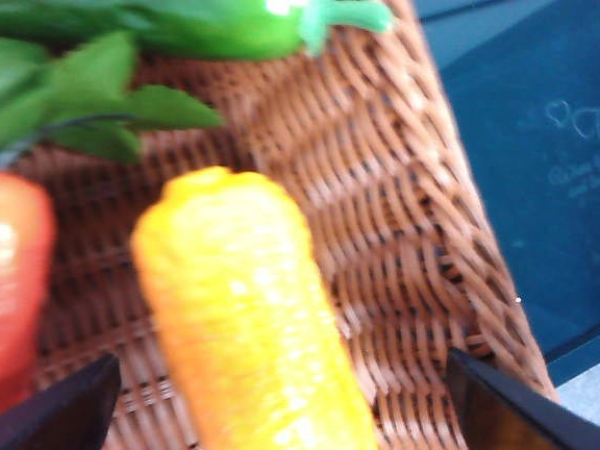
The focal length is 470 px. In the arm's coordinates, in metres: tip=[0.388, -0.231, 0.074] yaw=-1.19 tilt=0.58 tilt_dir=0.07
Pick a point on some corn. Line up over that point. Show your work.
Corn: pixel (256, 344)
Where the gripper would land: (288, 364)
Gap right in the picture ≈ -0.009 m
Gap up in the picture ≈ 0.006 m
Picture right, in the arm's axes = (cos(yaw), sin(yaw)) = (cos(-1.19), sin(-1.19)) = (0.372, -0.928)
Picture up, in the arm's axes = (-sin(yaw), cos(yaw)) = (0.928, 0.372)
Move = gap right · picture right + gap up · picture up = -0.009 · (0.372, -0.928) + 0.006 · (0.928, 0.372) = (0.002, 0.011) m
New position = tip + move = (0.388, -0.231) + (0.002, 0.011) = (0.390, -0.220) m
Length of the move = √(0.002² + 0.011²) = 0.011 m
Lined up before the move (within 0.02 m)? 0.011 < 0.02, so yes
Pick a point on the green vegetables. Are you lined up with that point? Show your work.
Green vegetables: pixel (101, 116)
Where the gripper would land: (288, 364)
Gap right in the picture ≈ -0.050 m
Gap up in the picture ≈ 0.066 m
Picture right, in the arm's axes = (cos(yaw), sin(yaw)) = (cos(-1.19), sin(-1.19)) = (0.372, -0.928)
Picture up, in the arm's axes = (-sin(yaw), cos(yaw)) = (0.928, 0.372)
Move = gap right · picture right + gap up · picture up = -0.050 · (0.372, -0.928) + 0.066 · (0.928, 0.372) = (0.043, 0.071) m
New position = tip + move = (0.388, -0.231) + (0.043, 0.071) = (0.431, -0.160) m
Length of the move = √(0.043² + 0.071²) = 0.083 m
Lined up (within 0.02 m)? 0.083 ≥ 0.02, so no
